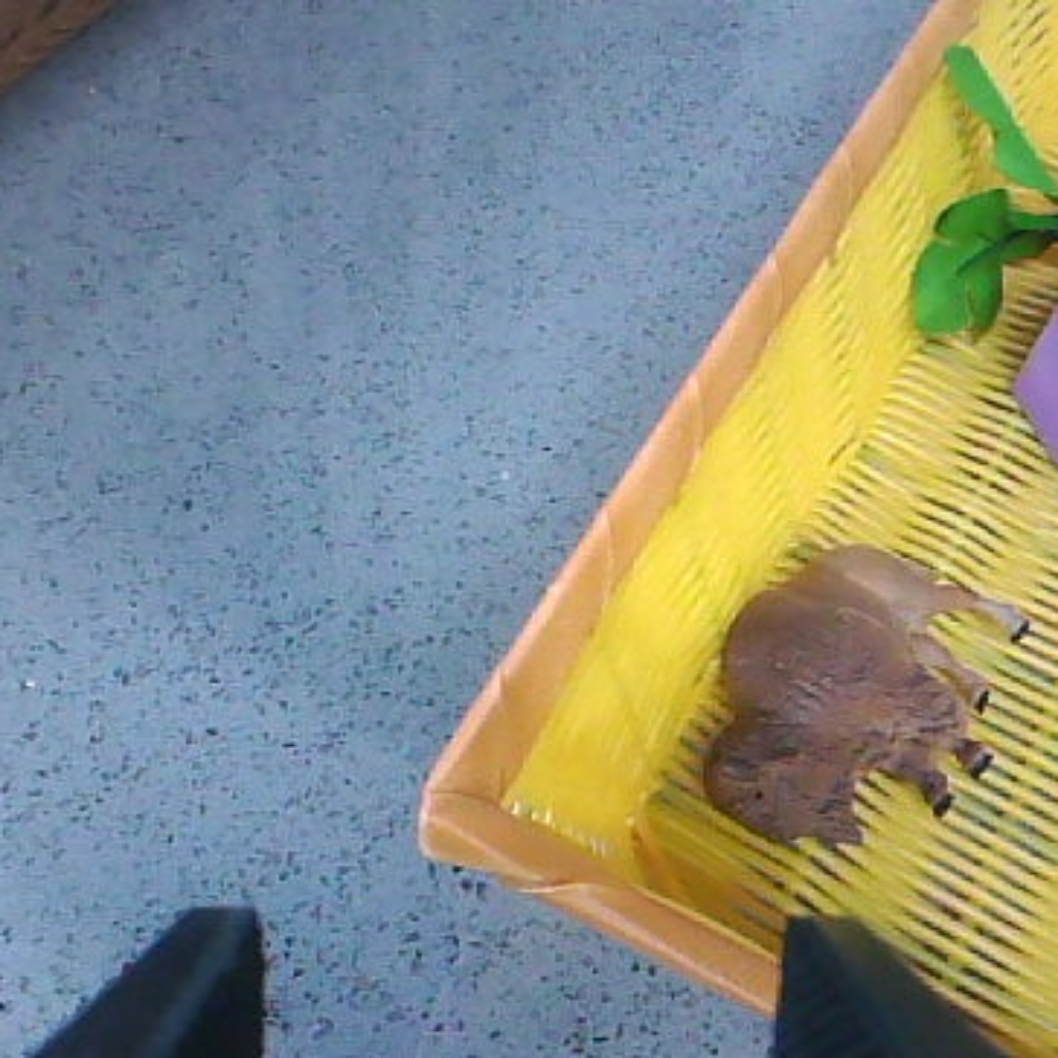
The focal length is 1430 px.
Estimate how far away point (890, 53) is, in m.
0.481
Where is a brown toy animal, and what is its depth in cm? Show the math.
Location: (844, 690)
Edges: (725, 666), (966, 732)
Size in pixels = √((966 - 725)² + (732 - 666)²) = 250 px
Physical size ≈ 5.4 cm
Distance = focal length · physical size / size in pixels = 1430 · 5.4 / 250 = 30.9 cm
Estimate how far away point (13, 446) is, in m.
0.375
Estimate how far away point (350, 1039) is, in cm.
30.7
